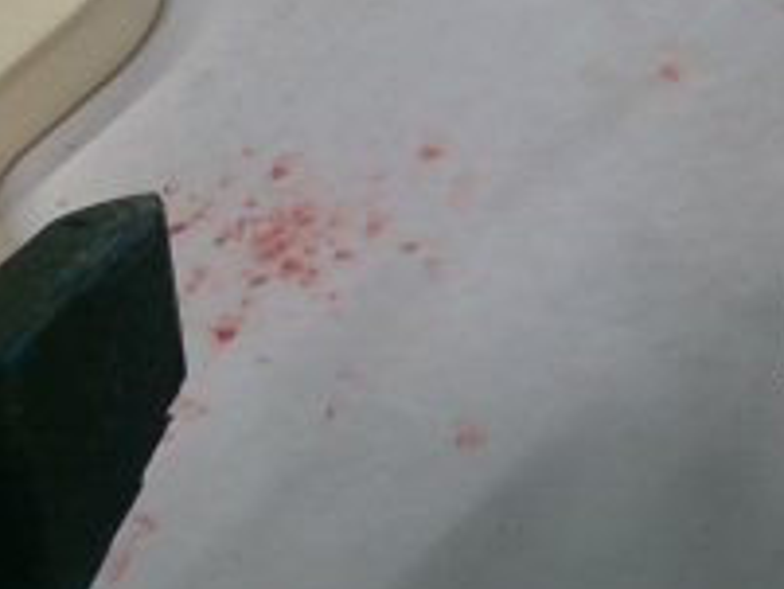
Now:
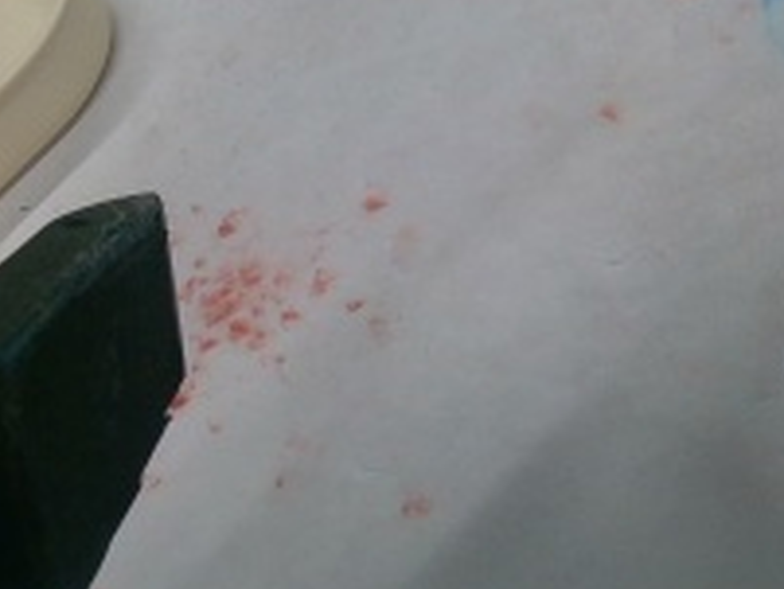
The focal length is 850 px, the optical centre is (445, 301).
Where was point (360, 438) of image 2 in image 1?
[413, 372]
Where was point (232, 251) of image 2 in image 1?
[284, 193]
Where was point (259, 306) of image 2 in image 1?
[312, 245]
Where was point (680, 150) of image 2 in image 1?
[740, 110]
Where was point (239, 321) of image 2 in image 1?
[291, 259]
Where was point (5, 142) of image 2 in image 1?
[58, 80]
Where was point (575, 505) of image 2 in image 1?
[630, 439]
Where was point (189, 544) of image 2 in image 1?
[236, 469]
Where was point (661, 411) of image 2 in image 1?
[717, 353]
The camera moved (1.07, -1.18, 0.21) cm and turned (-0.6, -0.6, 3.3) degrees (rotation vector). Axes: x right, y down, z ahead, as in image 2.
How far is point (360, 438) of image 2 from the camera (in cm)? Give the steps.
Match in image 1: (413, 372)
Lens distortion: small
Corrected for the turn = (413, 372) rotated by (0.6, 0.6, -3.3) degrees = (426, 364)
Parallax in y = 364 − 438 = -74 px
Pixels from centre = 364 − 301 = 63 px
Depth = (focal length × move down − pixels from centre × move ahead) ÷ parallax = (850 × (-1.18) − 63 × 0.21) ÷ (-74) = (-1003 − 13.23) ÷ (-74) = -1016.23 ÷ (-74) = 13.7 cm
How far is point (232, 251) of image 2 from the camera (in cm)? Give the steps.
Match in image 1: (284, 193)
Lens distortion: small
Corrected for the turn = (284, 193) rotated by (0.6, 0.6, -3.3) degrees = (287, 193)
Parallax in y = 193 − 251 = -58 px
Pixels from centre = 193 − 301 = -108 px
Depth = (focal length × move down − pixels from centre × move ahead) ÷ parallax = (850 × (-1.18) − (-108) × 0.21) ÷ (-58) = (-1003 − (-22.68)) ÷ (-58) = -980.32 ÷ (-58) = 16.9 cm
